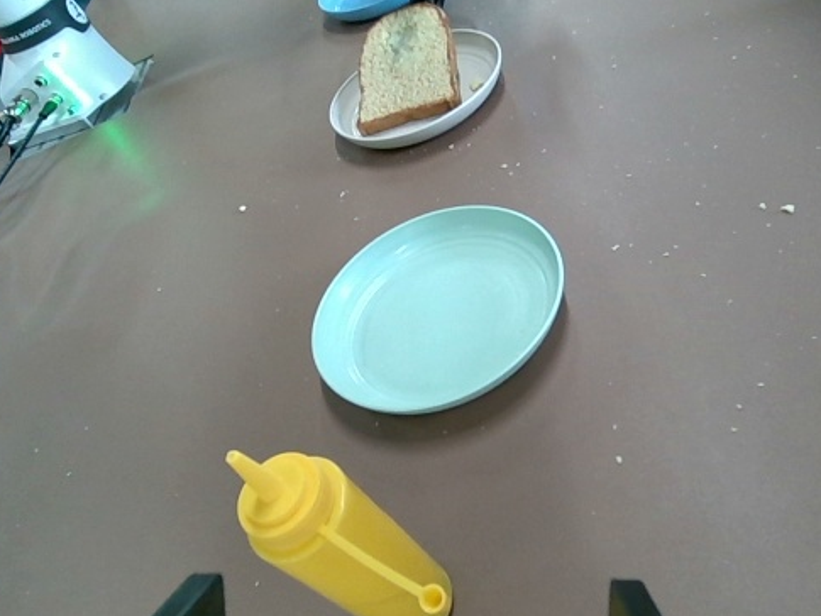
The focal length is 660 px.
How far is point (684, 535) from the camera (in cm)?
35.2
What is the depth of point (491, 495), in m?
0.404
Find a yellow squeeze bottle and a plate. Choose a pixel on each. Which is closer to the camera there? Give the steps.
Yellow squeeze bottle: pixel (310, 522), depth ≈ 25.7 cm
Plate: pixel (446, 305), depth ≈ 51.1 cm
Compare the depths: 25.7 < 51.1
Closer: yellow squeeze bottle
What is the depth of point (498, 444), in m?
0.425
